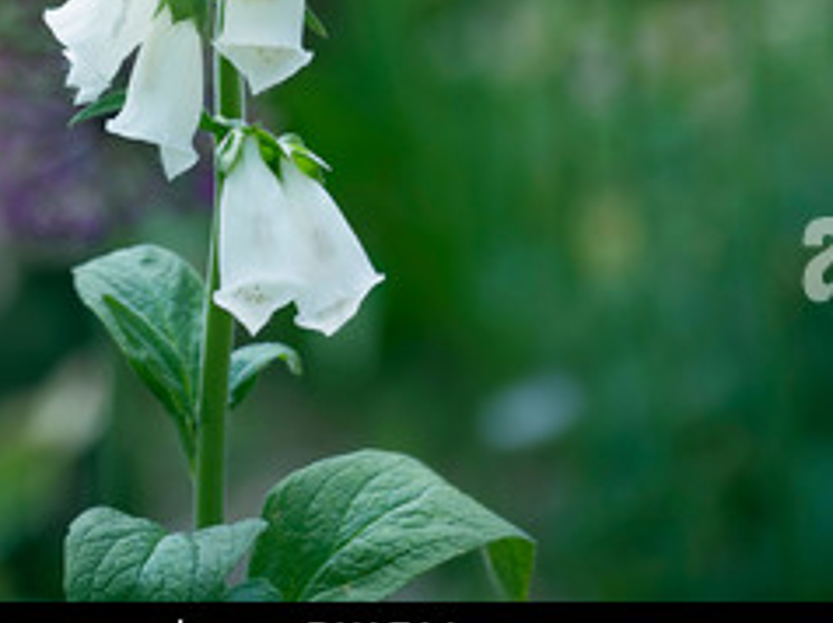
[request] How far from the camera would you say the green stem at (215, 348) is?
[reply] 80.5 cm
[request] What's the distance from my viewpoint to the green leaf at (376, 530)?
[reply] 81.3 cm
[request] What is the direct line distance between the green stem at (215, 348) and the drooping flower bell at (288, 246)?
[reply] 4.0 cm
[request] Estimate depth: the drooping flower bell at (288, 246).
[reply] 78.1 cm
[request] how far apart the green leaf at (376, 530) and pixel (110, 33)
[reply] 13.7 cm
